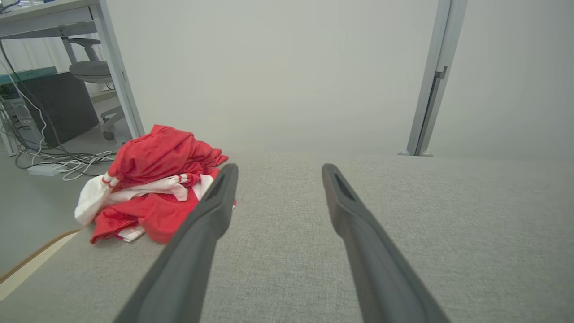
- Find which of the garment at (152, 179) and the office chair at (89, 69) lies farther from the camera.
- The office chair.
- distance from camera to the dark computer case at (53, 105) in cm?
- 132 cm.
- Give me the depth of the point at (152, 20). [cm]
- 66 cm.
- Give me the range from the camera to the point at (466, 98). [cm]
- 62 cm.
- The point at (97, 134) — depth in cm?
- 155 cm.
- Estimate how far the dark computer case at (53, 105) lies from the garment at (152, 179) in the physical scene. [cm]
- 171 cm.
